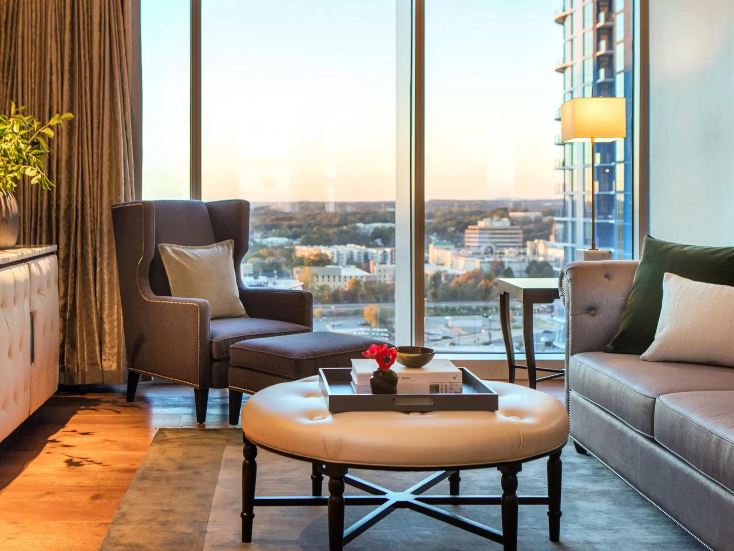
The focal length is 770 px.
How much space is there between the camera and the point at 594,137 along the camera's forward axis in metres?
4.02

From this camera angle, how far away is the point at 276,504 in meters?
2.28

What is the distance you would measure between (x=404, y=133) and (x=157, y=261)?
1.72 metres

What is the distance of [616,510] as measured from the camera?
8.39 feet

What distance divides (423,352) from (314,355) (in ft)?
3.52

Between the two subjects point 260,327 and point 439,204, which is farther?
point 439,204

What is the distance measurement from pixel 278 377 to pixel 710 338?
1.74 m

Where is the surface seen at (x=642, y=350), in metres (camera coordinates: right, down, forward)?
(1.06, 0.29, 2.95)

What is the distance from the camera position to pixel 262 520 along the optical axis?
2.44 m

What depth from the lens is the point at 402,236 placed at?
4.82 metres

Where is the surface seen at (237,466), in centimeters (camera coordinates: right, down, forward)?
(-50, 74, 298)

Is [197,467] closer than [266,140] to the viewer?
Yes

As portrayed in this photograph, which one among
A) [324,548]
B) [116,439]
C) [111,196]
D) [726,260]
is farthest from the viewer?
[111,196]

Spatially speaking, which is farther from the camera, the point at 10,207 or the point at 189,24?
the point at 189,24

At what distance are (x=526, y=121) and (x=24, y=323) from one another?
10.2ft

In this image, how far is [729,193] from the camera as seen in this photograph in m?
3.96

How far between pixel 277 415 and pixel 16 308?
1.64 metres

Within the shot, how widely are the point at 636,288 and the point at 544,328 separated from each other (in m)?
1.79

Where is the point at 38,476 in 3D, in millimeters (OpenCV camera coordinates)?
(-1246, 764, 2914)

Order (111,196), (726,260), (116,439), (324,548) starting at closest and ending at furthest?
1. (324,548)
2. (726,260)
3. (116,439)
4. (111,196)

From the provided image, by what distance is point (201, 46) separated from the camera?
466 centimetres

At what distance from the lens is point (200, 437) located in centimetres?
342

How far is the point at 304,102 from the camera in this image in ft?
15.5
